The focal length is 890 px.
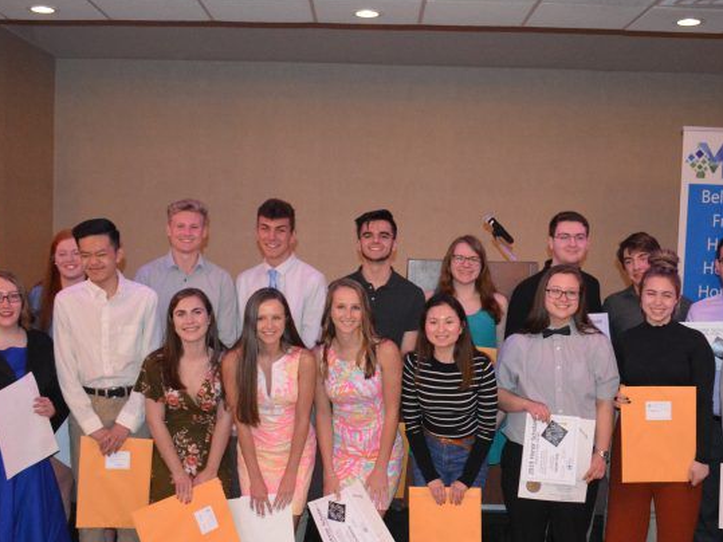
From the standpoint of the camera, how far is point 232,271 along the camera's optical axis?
892cm

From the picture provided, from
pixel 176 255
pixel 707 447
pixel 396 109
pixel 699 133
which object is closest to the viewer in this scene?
pixel 707 447

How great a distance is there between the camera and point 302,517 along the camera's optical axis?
3.98m

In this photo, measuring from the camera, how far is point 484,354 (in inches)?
146

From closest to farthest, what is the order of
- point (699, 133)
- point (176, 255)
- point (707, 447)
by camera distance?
point (707, 447)
point (176, 255)
point (699, 133)

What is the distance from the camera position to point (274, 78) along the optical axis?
8818mm

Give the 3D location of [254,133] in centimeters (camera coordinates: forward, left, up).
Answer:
(883, 105, 134)

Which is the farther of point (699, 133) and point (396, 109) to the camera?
point (396, 109)

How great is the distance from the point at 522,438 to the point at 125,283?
1.84m

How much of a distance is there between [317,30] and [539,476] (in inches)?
195

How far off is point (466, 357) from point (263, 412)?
0.87 m

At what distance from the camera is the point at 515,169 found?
8.84 meters

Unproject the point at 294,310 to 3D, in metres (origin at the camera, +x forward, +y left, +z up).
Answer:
(4.45, 0.33, -0.20)

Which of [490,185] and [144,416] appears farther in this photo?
[490,185]

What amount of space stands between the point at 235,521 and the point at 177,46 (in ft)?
18.1

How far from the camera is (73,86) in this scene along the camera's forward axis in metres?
8.81

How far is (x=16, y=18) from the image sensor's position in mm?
6104

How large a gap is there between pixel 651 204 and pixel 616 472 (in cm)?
570

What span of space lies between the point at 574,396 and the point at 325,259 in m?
5.46

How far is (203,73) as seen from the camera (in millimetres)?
8814

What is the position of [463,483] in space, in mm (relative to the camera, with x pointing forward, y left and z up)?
(3632, -418, -872)

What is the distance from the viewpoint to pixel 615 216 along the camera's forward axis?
8.88 meters
